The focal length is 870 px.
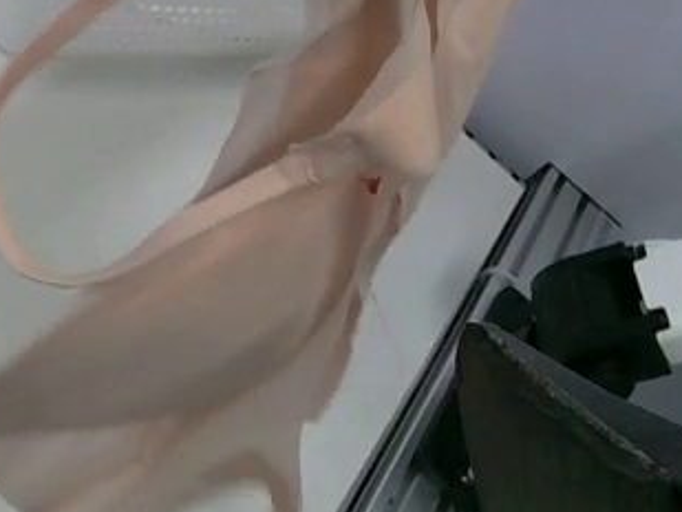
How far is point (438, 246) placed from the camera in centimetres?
70.6

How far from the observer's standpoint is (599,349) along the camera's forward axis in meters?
0.525

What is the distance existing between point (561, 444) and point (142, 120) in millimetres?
534

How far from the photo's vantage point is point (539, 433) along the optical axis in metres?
0.111

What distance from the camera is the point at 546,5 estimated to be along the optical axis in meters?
0.765

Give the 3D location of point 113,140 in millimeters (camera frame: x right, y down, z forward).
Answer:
(-155, -79, 575)

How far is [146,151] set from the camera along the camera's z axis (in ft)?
1.921

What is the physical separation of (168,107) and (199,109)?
26 millimetres

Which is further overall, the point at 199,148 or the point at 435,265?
the point at 435,265

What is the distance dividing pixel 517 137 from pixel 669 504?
796 mm

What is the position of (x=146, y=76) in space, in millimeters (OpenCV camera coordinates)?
(-144, -133, 622)

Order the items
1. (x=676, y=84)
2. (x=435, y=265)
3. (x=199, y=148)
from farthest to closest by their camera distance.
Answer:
1. (x=676, y=84)
2. (x=435, y=265)
3. (x=199, y=148)

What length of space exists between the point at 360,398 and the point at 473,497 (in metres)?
0.095

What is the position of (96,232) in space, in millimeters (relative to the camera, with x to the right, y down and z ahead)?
(-154, -15, 529)

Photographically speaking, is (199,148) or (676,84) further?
(676,84)

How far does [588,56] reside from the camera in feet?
2.545

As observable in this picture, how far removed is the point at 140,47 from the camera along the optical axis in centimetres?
60.3

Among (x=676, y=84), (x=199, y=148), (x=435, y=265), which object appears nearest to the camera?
(x=199, y=148)

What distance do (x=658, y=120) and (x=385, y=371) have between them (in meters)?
0.364

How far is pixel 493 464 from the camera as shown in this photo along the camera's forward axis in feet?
0.436

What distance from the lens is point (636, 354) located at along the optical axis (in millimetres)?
522
